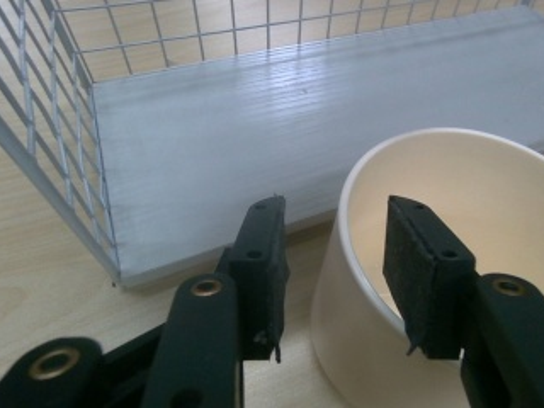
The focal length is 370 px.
I need to know if the cream mug near (538, 232) is closer than 17 centimetres to the camera. Write 1 for yes and 0 for no.
=> 1
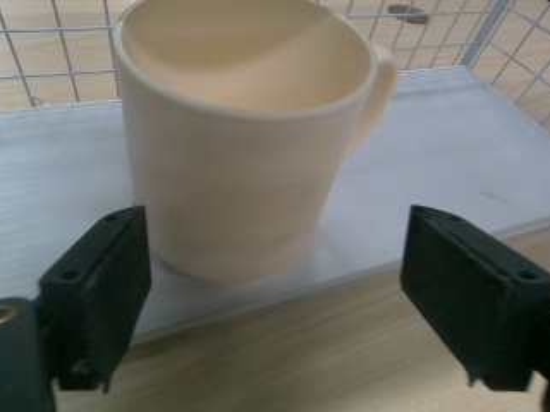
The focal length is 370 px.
I need to know if the spot at (107, 242) is closer than 16 centimetres to the camera. Write 1 for yes and 0 for no.
=> 1
